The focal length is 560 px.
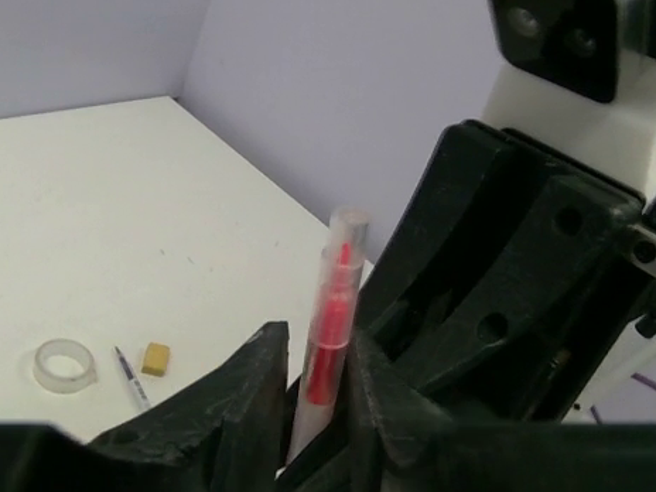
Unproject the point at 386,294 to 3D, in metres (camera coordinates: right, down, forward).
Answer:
(0.018, 0.015, 0.165)

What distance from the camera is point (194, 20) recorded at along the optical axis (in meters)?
0.931

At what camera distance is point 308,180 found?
95.0 cm

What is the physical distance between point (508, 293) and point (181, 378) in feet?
1.611

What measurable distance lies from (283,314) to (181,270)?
0.458ft

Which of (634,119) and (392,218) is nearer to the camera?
(634,119)

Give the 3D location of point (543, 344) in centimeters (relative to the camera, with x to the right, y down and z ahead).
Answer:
(6.3, 2.9, 15.9)

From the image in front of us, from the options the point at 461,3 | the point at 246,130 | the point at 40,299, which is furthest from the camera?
the point at 246,130

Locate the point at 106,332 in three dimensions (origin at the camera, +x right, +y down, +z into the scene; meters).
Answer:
(-0.231, 0.091, 0.578)

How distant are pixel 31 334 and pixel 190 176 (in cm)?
37.5

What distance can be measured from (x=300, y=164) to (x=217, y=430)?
2.911 feet

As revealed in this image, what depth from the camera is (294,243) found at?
84.2 cm

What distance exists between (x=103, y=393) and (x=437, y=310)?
45.1 cm

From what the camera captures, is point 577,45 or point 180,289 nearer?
point 577,45

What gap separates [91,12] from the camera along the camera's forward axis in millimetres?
760

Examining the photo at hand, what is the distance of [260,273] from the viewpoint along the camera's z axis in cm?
75.7

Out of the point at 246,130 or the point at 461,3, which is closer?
the point at 461,3

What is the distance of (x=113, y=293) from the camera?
62.1 cm

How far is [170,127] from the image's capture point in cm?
92.4

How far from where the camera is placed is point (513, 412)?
168 millimetres

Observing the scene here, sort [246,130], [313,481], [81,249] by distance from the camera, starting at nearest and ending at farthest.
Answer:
[313,481], [81,249], [246,130]

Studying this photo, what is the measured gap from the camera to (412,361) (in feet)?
0.497

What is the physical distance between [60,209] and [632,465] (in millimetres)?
735
